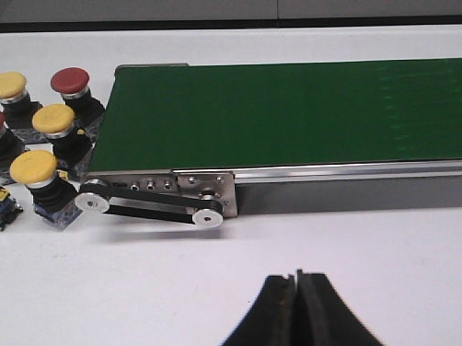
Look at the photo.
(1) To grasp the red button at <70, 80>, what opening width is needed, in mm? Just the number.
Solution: 37
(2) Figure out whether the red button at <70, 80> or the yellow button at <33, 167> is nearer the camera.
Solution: yellow button
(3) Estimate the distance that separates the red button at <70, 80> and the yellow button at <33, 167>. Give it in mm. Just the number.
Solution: 119
